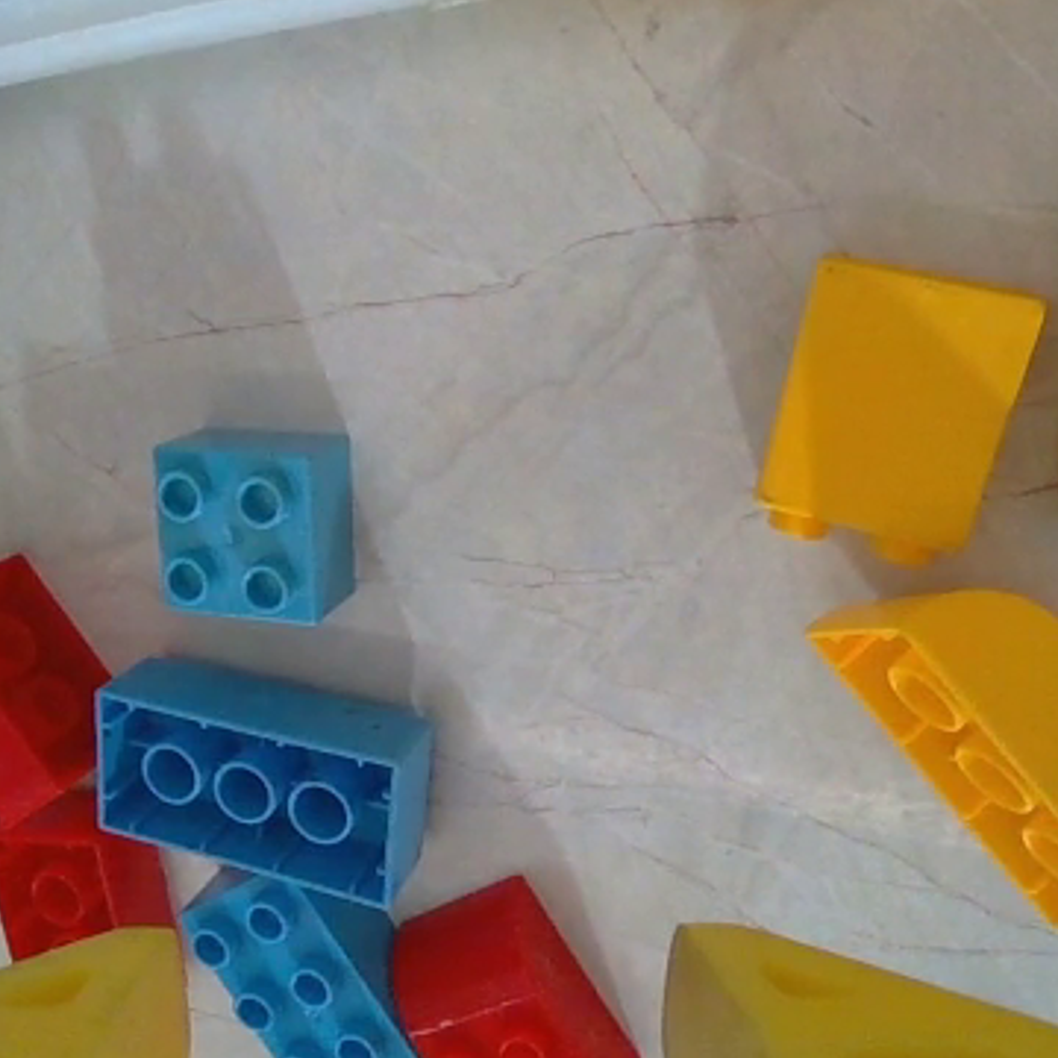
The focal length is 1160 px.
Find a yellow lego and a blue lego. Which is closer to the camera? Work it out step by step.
Yellow lego: pixel (1000, 700), depth ~ 15.8 cm
Blue lego: pixel (251, 501), depth ~ 20.6 cm
Compare the depths: 15.8 < 20.6
Closer: yellow lego
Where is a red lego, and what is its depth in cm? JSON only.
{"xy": [512, 1030], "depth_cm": 21.9}
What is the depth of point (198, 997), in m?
0.271
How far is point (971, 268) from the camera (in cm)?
17.4
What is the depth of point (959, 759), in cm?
17.7
